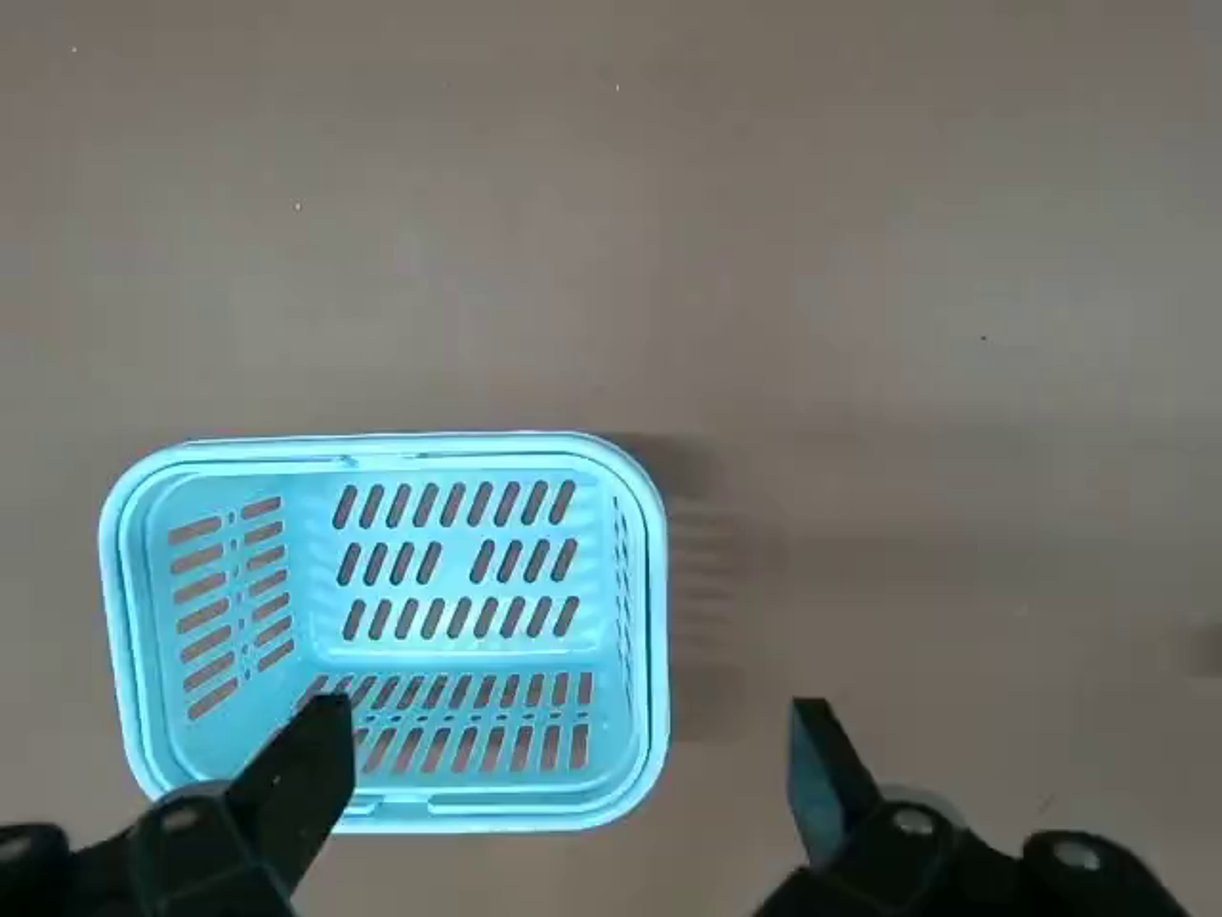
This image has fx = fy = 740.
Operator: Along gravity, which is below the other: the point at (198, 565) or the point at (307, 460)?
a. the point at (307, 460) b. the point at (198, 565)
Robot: b
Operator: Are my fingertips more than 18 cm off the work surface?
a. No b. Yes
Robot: b
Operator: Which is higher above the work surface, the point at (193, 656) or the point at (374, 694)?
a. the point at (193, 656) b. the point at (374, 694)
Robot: a
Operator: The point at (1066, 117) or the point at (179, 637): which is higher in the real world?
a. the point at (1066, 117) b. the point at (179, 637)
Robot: b
